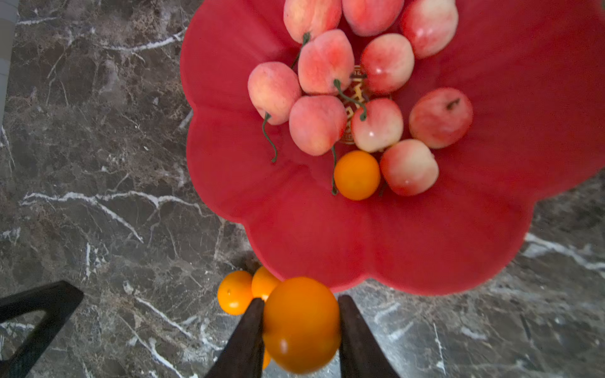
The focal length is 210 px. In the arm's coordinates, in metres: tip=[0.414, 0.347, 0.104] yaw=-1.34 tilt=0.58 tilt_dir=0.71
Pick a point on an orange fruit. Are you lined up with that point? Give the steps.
Orange fruit: at (234, 294)
Where the gripper would land: (302, 309)
Error right in the picture ≈ -0.076 m
Error up in the picture ≈ -0.028 m, after correcting for the viewing angle (in raw pixels, the point is above the landing spot)
Picture right, in the arm's axes = (cos(yaw), sin(yaw)) = (cos(-1.34), sin(-1.34)) = (0.229, -0.973)
Picture up, in the arm's axes = (-sin(yaw), cos(yaw)) = (0.973, 0.229)
Move = error right × picture right + error up × picture up = -0.076 × (0.229, -0.973) + (-0.028) × (0.973, 0.229) = (-0.045, 0.068) m
Target = tip + move = (0.414, 0.347) + (-0.045, 0.068) = (0.369, 0.415) m
Length of the move = √((-0.045)² + 0.068²) = 0.082 m
Lined up (within 0.02 m)? 0.082 ≥ 0.02, so no
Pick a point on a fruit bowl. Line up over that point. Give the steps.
Fruit bowl: at (524, 57)
Where the gripper would land: (302, 309)
Error right in the picture ≈ 0.114 m
Error up in the picture ≈ 0.121 m
Picture right, in the arm's axes = (cos(yaw), sin(yaw)) = (cos(-1.34), sin(-1.34)) = (0.229, -0.973)
Picture up, in the arm's axes = (-sin(yaw), cos(yaw)) = (0.973, 0.229)
Move = error right × picture right + error up × picture up = 0.114 × (0.229, -0.973) + 0.121 × (0.973, 0.229) = (0.144, -0.083) m
Target = tip + move = (0.414, 0.347) + (0.144, -0.083) = (0.558, 0.264) m
Length of the move = √(0.144² + (-0.083)²) = 0.166 m
Lined up before the move (within 0.02 m)? 0.166 ≥ 0.02, so no
